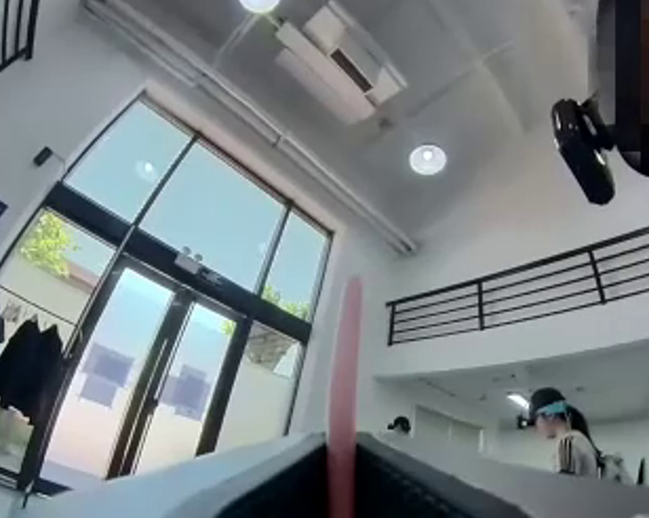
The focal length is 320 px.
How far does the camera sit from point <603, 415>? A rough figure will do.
Roughly 468 centimeters.
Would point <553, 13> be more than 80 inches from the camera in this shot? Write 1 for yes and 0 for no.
1
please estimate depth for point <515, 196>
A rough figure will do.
The depth is 436 centimeters.
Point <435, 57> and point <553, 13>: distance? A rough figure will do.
177 centimeters
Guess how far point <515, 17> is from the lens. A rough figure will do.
Approximately 333 centimeters.
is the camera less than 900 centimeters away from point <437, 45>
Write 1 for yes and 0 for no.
1
